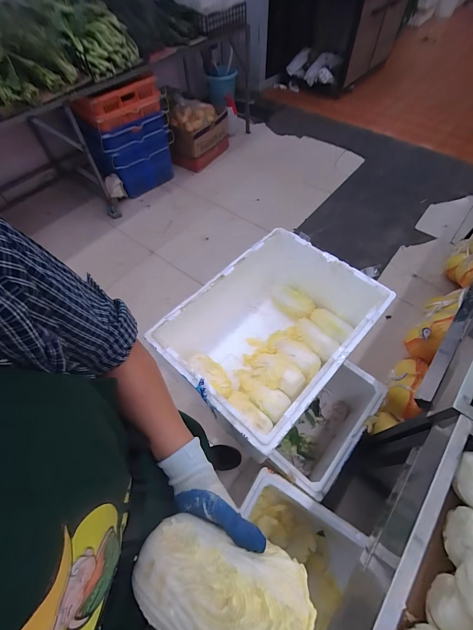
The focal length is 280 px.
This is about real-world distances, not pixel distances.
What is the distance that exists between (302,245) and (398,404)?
0.643 metres

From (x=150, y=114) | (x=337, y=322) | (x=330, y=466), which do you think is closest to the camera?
(x=330, y=466)

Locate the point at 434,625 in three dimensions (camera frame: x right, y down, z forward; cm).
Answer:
(28.2, 44.2, 40.1)

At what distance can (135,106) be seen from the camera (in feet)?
4.857

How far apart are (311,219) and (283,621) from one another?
195.6cm

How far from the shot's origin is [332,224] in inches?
71.95

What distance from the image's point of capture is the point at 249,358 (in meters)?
0.997

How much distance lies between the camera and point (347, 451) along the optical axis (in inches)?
34.74

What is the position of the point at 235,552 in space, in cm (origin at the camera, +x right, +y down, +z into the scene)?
(-0.1, 22.2, 26.4)

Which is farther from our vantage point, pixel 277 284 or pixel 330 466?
pixel 277 284

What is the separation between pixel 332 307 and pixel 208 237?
1.077 meters

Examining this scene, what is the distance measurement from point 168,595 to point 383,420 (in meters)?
0.991

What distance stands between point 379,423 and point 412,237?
4.330 feet

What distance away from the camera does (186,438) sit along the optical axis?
35.4 cm

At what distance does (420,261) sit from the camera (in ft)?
5.476

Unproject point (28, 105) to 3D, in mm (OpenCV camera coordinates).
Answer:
(-895, -904, 1214)

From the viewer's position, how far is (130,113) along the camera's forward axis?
1.508m

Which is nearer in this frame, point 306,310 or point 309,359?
point 309,359

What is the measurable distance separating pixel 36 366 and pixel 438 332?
3.842 feet

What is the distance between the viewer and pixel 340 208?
1918 millimetres

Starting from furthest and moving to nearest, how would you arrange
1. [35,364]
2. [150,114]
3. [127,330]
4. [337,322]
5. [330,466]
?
[150,114] → [337,322] → [330,466] → [127,330] → [35,364]

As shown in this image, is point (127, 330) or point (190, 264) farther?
point (190, 264)

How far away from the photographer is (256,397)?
87.0 cm
